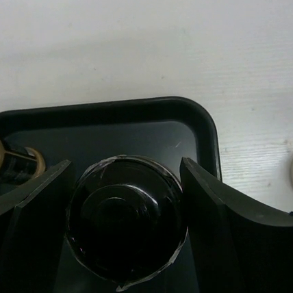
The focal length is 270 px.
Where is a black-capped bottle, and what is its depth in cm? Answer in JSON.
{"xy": [125, 221], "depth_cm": 10.5}
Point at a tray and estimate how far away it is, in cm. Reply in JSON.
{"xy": [142, 118], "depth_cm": 26.6}
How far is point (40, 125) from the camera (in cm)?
28.0
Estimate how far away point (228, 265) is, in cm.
7.4
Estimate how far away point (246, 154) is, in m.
0.25
